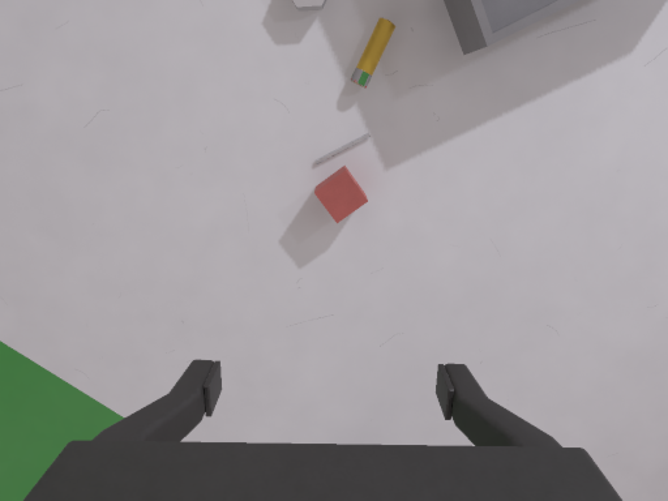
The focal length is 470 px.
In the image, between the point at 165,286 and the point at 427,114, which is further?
the point at 165,286

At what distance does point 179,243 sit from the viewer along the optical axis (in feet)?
1.371

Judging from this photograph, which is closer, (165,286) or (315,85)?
(315,85)

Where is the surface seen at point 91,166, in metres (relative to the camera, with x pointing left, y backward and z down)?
(0.206, -0.397, -0.072)

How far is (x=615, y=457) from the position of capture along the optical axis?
0.488m

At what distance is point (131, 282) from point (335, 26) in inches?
11.20

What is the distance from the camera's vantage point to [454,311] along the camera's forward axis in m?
0.438

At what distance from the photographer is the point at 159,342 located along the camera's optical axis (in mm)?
447

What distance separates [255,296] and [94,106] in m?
0.209

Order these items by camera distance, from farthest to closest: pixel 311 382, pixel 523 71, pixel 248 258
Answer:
pixel 311 382
pixel 248 258
pixel 523 71

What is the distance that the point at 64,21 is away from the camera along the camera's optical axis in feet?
1.193

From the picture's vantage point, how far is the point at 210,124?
1.269ft

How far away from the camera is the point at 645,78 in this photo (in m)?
0.376

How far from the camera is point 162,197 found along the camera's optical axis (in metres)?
0.405

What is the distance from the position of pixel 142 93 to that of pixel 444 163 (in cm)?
25.5

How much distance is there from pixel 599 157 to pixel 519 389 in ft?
0.756

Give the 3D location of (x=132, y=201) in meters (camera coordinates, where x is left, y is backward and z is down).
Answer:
(0.175, -0.406, -0.043)
